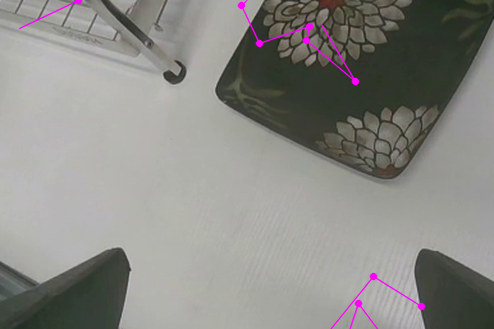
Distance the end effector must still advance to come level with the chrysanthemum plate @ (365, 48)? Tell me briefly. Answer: Close to 294 millimetres.
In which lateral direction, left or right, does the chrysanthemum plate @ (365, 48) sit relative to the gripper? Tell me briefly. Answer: Going by the photo, right.
